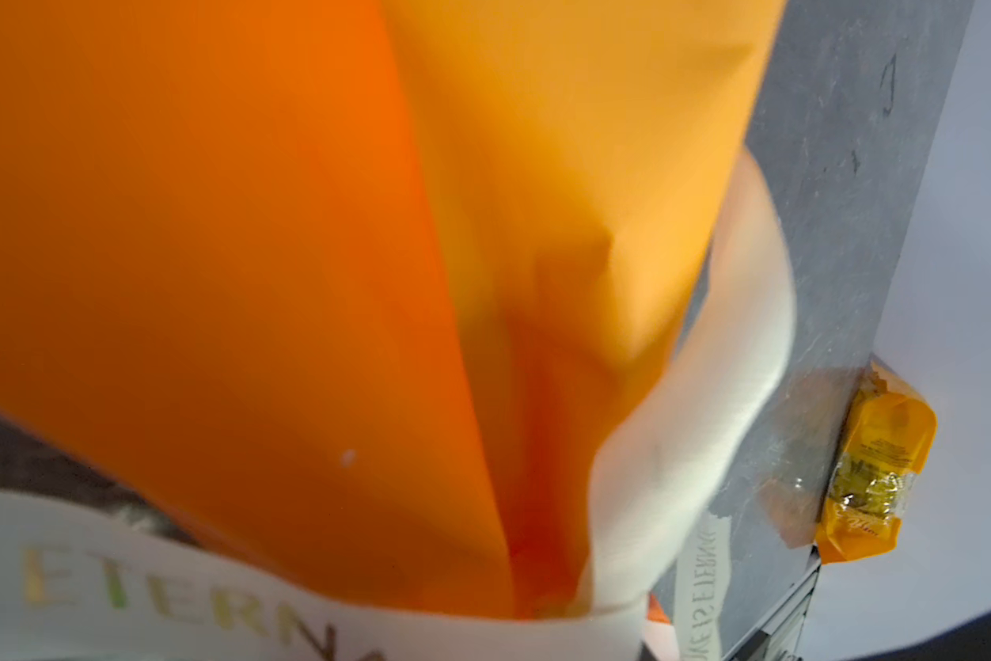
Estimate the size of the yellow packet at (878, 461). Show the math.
Real size ~ 17.8 cm
Endpoints: (846, 560), (905, 383)
Apparent size = sqrt((905 - 846)**2 + (560 - 383)**2) = 187 px
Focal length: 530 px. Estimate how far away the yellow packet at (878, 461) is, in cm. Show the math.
Distance = focal length * real size / apparent size = 530 * 17.8 / 187 = 50.4 cm
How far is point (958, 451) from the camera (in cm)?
58.0
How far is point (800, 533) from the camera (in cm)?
51.8
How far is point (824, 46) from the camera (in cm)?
26.7
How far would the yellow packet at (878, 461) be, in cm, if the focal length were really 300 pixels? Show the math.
Distance = focal length * real size / apparent size = 300 * 17.8 / 187 = 28.6 cm
